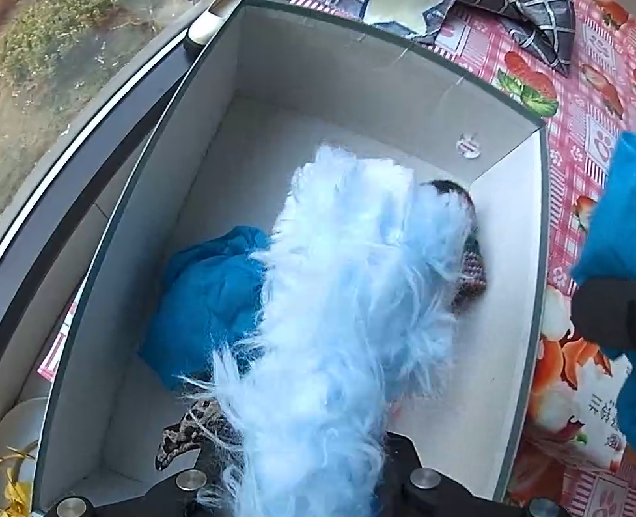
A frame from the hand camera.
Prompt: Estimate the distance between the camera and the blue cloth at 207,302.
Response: ~0.189 metres

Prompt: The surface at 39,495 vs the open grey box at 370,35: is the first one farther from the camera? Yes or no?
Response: no

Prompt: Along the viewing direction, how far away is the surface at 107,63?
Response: ~0.798 metres

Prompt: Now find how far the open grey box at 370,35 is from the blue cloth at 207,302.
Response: ~0.177 metres

